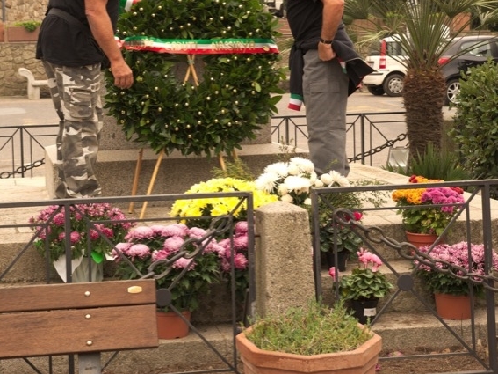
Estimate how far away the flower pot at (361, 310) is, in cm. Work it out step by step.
Opposite edges: (344, 302), (379, 302)
Actual size ~ 16.8 cm
Apparent size = 379 - 344 = 35 px
Focal length ~ 1070 px
Distance from the camera = focal length * actual size / apparent size = 1070 * 16.8 / 35 = 513.6 cm
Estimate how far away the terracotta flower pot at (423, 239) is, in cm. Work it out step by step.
Opposite edges: (405, 234), (437, 238)
Actual size ~ 17.5 cm
Apparent size = sqrt((437 - 405)**2 + (238 - 234)**2) = 32 px
Distance from the camera = focal length * actual size / apparent size = 1070 * 17.5 / 32 = 585.2 cm
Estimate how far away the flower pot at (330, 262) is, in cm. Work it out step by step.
Opposite edges: (320, 258), (348, 258)
Actual size ~ 14.5 cm
Apparent size = 348 - 320 = 28 px
Distance from the camera = focal length * actual size / apparent size = 1070 * 14.5 / 28 = 554.1 cm
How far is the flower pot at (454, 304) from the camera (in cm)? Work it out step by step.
Opposite edges: (435, 306), (471, 306)
Actual size ~ 17.9 cm
Apparent size = 471 - 435 = 36 px
Distance from the camera = focal length * actual size / apparent size = 1070 * 17.9 / 36 = 532.0 cm
